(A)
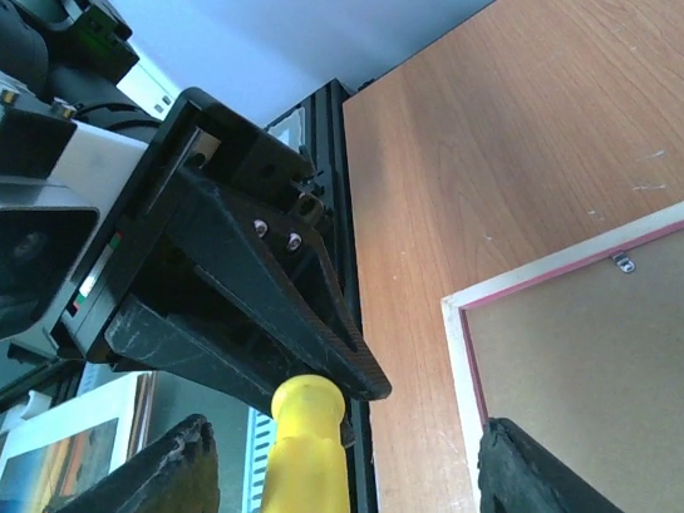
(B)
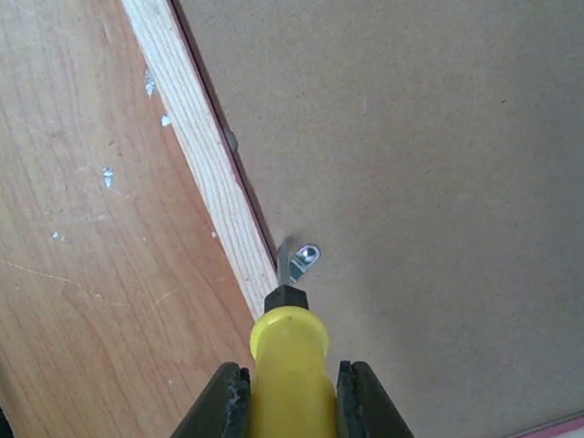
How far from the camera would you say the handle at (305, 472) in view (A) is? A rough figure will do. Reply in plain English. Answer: In camera coordinates, the handle at (305, 472) in view (A) has a depth of 92mm.
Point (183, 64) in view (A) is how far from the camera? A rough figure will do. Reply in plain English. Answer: Point (183, 64) in view (A) appears at a camera distance of 749mm.
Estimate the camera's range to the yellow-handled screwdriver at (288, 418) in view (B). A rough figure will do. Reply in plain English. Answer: From where the picture was taken, the yellow-handled screwdriver at (288, 418) in view (B) is about 73mm away.
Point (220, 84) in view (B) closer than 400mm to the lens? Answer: Yes.
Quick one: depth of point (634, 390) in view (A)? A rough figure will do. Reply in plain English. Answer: The range from the camera to point (634, 390) in view (A) is 291mm.
